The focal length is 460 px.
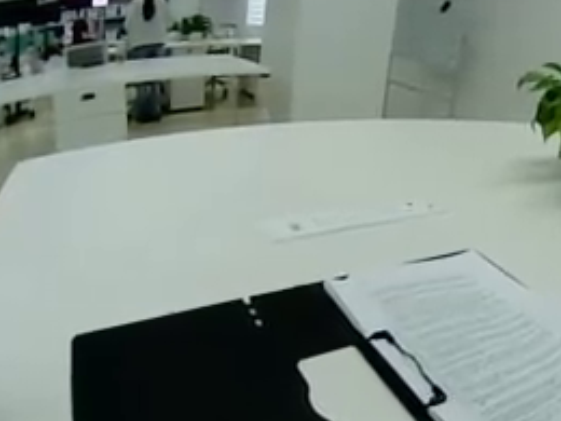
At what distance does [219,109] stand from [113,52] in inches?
56.62

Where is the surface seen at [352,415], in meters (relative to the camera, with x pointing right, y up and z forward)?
(0.049, -0.154, 0.316)

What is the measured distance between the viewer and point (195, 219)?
2.123 feet

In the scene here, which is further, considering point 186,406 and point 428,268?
point 428,268

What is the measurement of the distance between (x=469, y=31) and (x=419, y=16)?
0.461 m

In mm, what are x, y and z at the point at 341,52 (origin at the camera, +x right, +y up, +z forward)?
(366, 1072, 2954)

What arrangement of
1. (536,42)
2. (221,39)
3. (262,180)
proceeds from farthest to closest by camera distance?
1. (221,39)
2. (536,42)
3. (262,180)

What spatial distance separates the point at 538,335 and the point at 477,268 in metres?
0.136

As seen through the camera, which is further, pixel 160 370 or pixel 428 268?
pixel 428 268

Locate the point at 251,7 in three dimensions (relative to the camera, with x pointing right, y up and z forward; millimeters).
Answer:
(-658, 3358, 7103)

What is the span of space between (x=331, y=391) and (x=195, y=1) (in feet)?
27.348

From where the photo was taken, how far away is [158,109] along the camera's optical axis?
468.8cm

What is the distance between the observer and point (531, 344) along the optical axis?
0.367 m

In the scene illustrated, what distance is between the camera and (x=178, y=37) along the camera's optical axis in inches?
203.66

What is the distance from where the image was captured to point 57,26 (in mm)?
4505

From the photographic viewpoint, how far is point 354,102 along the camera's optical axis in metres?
3.165

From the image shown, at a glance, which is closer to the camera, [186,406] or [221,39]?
[186,406]

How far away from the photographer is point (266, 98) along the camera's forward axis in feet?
10.642

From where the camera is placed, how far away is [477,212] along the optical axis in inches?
26.69

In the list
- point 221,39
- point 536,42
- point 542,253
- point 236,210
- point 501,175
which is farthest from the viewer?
point 221,39

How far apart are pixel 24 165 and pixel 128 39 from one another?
12.249 feet

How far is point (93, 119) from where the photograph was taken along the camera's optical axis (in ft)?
7.157

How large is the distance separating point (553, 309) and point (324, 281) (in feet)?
0.832
